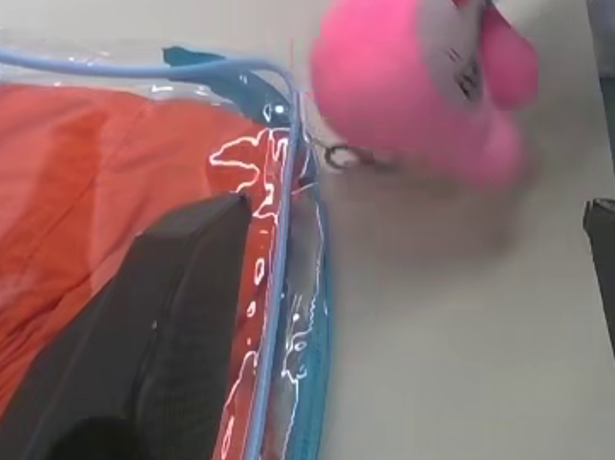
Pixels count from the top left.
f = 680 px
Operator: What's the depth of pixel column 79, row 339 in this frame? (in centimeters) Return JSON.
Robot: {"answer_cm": 6.8}
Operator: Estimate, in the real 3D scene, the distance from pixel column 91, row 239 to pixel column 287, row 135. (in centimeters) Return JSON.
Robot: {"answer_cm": 8.0}
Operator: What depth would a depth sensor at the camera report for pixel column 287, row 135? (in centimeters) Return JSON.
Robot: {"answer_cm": 26.0}
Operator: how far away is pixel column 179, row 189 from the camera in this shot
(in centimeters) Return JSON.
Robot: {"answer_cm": 24.4}
